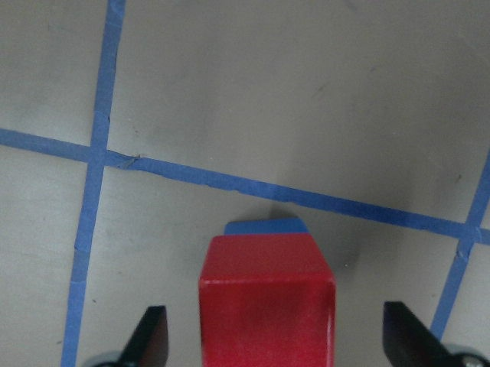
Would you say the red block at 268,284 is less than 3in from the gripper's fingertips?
yep

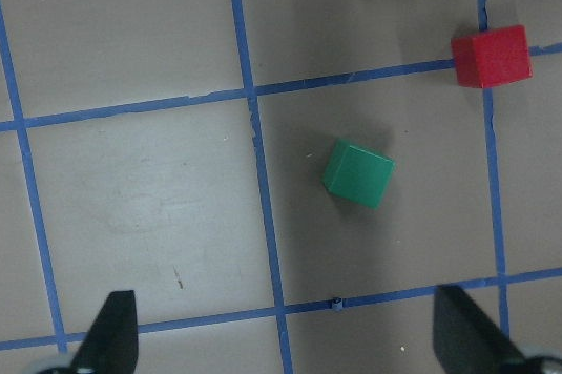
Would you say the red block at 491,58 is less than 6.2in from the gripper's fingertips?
nope

